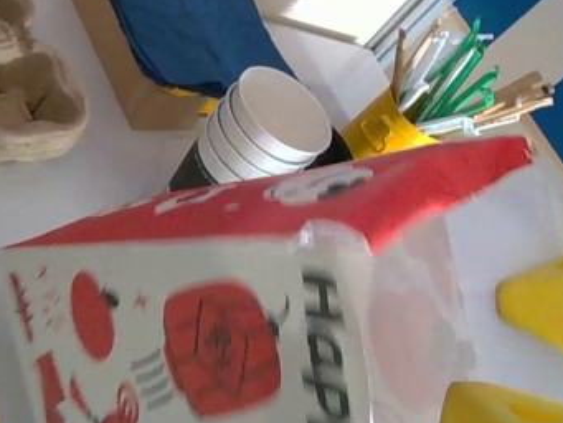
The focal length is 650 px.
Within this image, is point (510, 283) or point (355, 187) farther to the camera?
point (510, 283)

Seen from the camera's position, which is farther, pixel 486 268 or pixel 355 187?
pixel 486 268

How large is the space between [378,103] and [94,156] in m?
0.34

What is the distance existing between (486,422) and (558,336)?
0.588 ft

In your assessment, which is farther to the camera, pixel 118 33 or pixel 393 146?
pixel 393 146

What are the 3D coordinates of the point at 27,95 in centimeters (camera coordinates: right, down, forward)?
(-21.0, -9.6, 51.3)

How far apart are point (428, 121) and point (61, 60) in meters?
0.40

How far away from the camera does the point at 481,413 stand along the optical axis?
3.36 inches

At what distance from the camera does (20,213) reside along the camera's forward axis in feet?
1.63

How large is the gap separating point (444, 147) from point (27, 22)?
419mm

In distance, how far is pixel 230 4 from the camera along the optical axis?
2.419ft

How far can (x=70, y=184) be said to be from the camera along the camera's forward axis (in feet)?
1.77

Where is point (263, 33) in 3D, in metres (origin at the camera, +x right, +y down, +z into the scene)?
(-0.022, -0.207, 0.750)

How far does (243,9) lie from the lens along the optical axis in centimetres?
75.1

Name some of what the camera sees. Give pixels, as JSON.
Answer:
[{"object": "bag", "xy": [238, 327]}]

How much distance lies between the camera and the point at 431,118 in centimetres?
74.3

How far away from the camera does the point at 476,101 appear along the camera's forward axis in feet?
2.43

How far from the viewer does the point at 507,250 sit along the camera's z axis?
25.7 cm
